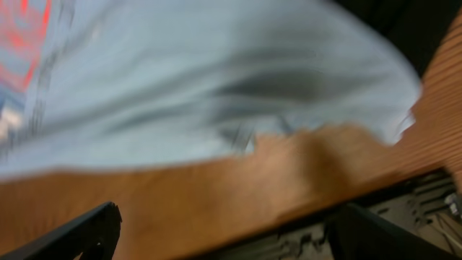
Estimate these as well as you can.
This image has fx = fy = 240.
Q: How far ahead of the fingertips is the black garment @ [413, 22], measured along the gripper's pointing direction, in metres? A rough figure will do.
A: 0.19
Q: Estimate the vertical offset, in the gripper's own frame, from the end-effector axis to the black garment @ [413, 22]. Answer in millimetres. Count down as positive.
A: -72
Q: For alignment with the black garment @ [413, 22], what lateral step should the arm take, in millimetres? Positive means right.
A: 184
